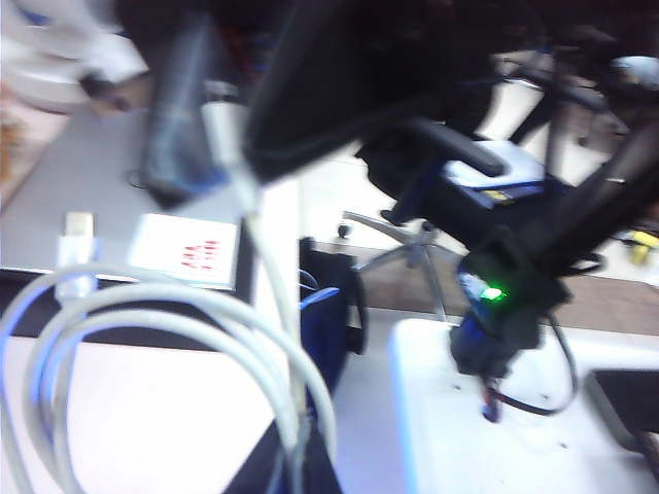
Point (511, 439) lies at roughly 43 cm from the camera.
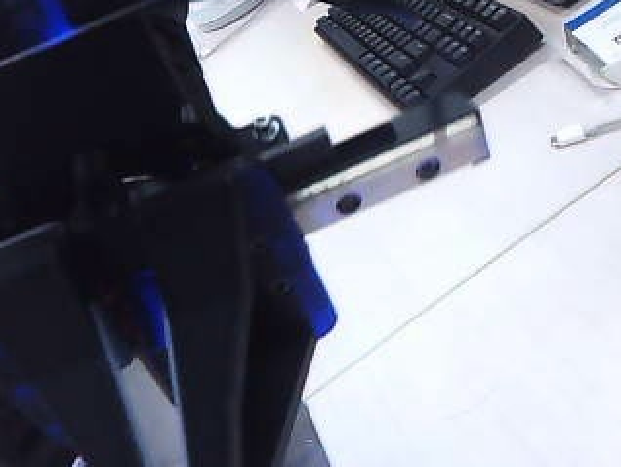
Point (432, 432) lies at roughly 54 cm from the camera.
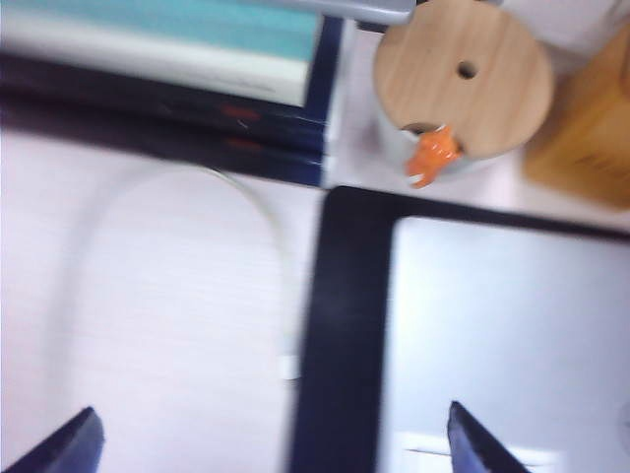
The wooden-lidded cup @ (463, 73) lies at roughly 26 cm from the camera.
